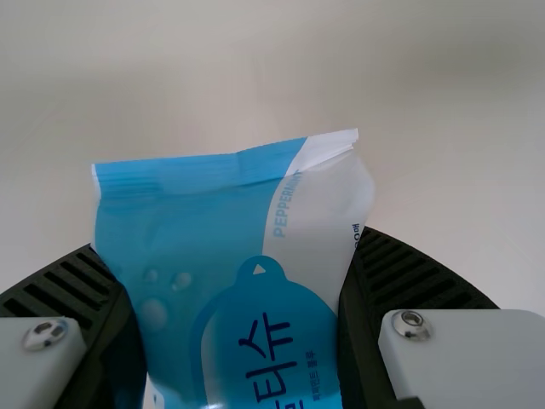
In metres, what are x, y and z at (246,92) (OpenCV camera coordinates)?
(-0.023, -0.092, 0.288)

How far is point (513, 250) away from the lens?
1.001 ft

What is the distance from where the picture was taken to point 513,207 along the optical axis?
30.6cm

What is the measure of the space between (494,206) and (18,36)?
1.443 ft

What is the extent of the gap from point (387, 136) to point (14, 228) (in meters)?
0.323

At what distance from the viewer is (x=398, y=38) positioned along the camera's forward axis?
299 mm

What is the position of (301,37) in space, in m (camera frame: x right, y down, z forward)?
(0.025, -0.144, 0.293)

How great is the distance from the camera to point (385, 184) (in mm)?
296

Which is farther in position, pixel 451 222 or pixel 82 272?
pixel 451 222

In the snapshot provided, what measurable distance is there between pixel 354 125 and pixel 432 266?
22.3 cm

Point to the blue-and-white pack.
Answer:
(222, 214)

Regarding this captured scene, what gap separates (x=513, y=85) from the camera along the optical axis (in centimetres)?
30.7

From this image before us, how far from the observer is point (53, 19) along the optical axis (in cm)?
27.5

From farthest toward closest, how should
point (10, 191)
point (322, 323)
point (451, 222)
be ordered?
point (451, 222) > point (10, 191) > point (322, 323)

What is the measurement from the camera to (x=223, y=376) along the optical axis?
0.087m

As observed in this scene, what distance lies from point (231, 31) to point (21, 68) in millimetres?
176

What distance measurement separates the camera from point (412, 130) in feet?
0.981
